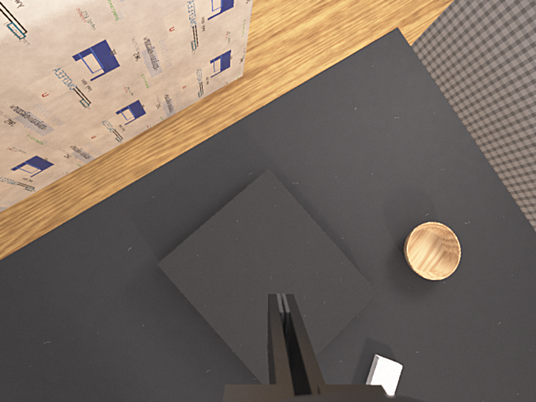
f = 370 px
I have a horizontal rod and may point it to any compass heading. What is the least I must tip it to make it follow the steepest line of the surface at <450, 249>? Approximately 68°.
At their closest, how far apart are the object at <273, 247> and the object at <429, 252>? Approximately 6 cm.
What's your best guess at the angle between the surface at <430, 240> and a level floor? Approximately 0°.
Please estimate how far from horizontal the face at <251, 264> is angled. Approximately 0°.
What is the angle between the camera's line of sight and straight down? Approximately 10°.
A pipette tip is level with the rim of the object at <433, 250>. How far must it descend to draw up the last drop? Approximately 2 cm.
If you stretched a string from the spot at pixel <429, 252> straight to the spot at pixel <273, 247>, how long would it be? Approximately 21 cm.
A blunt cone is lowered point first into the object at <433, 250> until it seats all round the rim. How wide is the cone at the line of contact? Approximately 7 cm.
